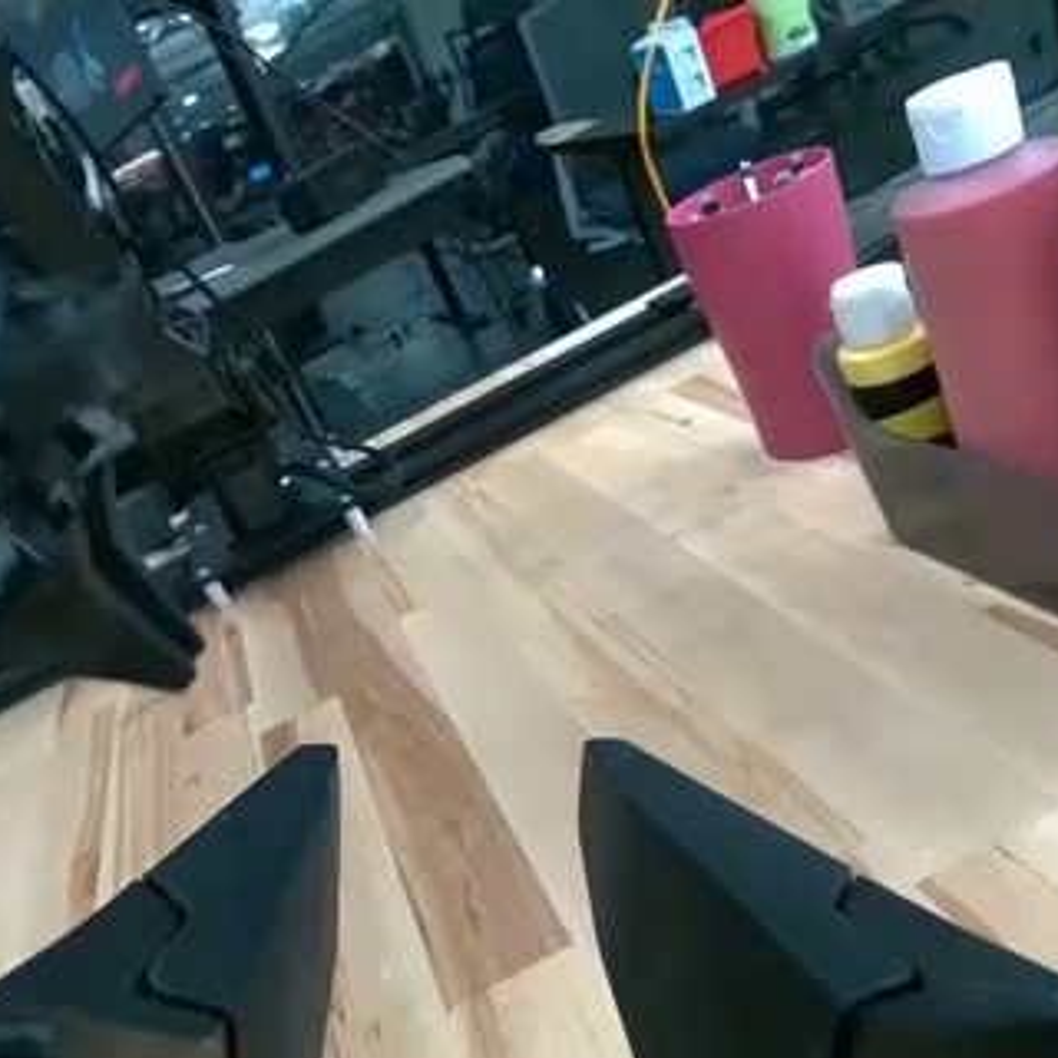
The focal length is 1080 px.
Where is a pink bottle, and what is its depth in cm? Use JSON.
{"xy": [996, 233], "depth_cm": 30.6}
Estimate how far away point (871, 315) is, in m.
0.40
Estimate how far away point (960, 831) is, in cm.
29.8
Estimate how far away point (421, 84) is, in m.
3.71
